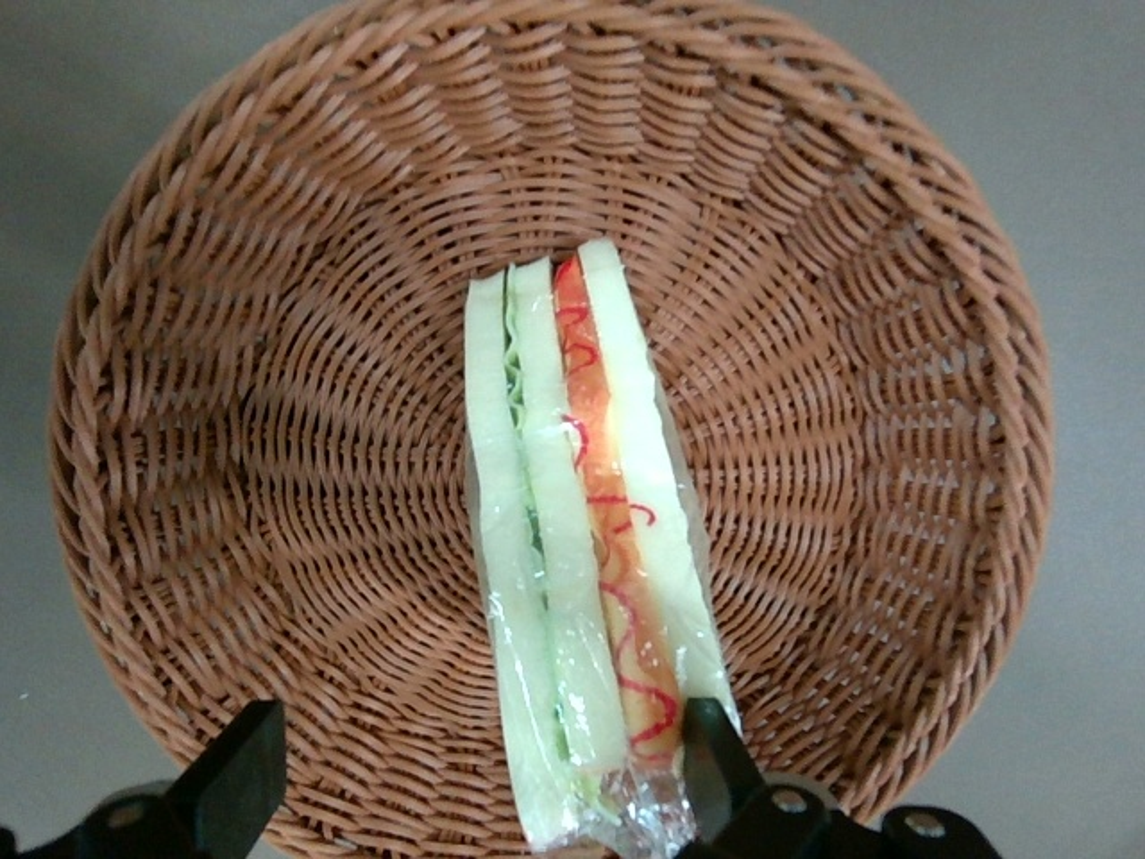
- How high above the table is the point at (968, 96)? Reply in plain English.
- It's 0.00 m up.
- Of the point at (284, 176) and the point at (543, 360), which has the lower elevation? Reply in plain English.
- The point at (284, 176) is lower.
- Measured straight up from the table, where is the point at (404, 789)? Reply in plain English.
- Its height is 0.03 m.
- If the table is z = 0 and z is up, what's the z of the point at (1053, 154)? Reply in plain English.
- Its height is 0.00 m.
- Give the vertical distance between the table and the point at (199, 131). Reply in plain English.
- It's 0.06 m up.
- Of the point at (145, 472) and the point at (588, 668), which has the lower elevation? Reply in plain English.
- It's the point at (145, 472).
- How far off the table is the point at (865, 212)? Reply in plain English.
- It's 0.04 m up.
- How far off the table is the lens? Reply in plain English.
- The camera is at 0.25 m.
